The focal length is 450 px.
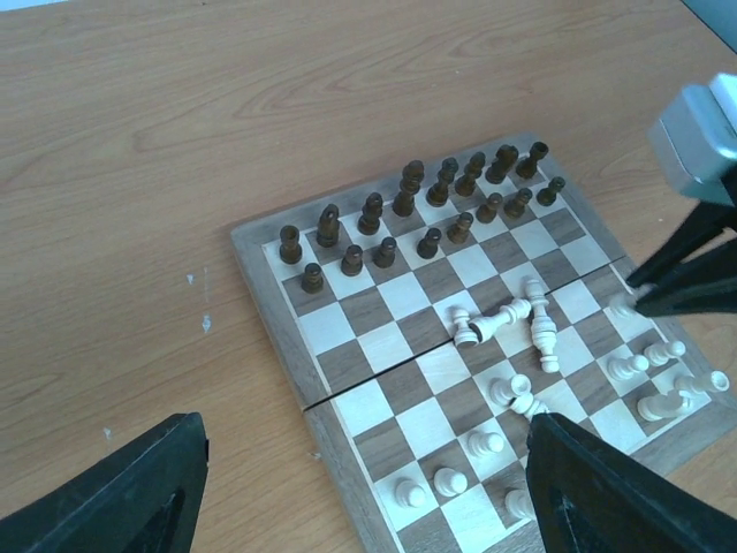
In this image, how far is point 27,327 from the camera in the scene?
0.31 meters

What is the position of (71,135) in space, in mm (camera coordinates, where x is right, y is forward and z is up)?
(-249, 380, 122)

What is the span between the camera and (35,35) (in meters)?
0.42

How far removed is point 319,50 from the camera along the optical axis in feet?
1.51

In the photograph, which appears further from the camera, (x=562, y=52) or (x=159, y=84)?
(x=562, y=52)

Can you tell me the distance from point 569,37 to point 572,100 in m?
0.10

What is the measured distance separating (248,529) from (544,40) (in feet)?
1.84

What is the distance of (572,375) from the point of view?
1.049ft

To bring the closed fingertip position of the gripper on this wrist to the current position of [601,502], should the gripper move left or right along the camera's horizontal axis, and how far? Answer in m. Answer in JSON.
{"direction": "right", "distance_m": 0.034}

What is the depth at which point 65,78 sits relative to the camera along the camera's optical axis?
404 mm

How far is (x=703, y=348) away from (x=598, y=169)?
18.6cm

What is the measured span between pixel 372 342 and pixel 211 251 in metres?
0.15

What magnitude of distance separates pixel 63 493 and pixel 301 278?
266mm

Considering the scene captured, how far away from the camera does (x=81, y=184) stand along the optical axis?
36.2cm

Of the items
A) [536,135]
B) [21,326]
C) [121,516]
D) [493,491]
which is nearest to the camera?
[121,516]

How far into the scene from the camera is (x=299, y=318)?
312mm

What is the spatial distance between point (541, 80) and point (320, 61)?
238mm

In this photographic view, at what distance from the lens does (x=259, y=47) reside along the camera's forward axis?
0.45 m

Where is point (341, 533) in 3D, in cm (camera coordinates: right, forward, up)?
(-1.4, 28.2, -16.1)

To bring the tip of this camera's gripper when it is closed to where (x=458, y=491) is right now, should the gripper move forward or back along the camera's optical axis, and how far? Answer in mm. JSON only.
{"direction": "forward", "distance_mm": 171}

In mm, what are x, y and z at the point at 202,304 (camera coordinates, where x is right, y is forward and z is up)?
(-120, 333, -19)

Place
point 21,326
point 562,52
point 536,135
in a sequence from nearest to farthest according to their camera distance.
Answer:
point 21,326, point 536,135, point 562,52

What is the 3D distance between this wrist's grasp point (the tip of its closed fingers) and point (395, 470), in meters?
0.20

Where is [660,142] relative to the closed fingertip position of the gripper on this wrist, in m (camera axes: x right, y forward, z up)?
(0.121, 0.088, 0.090)

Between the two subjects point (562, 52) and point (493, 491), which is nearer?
point (493, 491)

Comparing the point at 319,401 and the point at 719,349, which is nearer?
the point at 319,401

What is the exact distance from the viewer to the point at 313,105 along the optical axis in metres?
0.43
